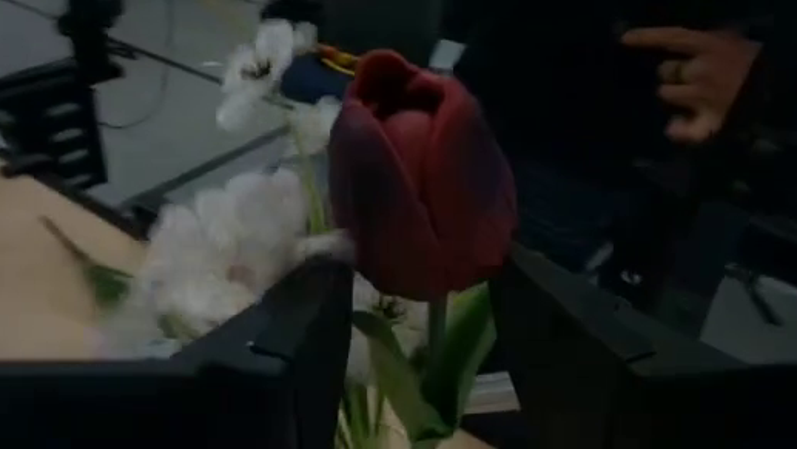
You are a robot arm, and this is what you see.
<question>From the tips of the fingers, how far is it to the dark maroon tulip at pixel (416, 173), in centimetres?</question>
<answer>That's about 2.7 centimetres.</answer>
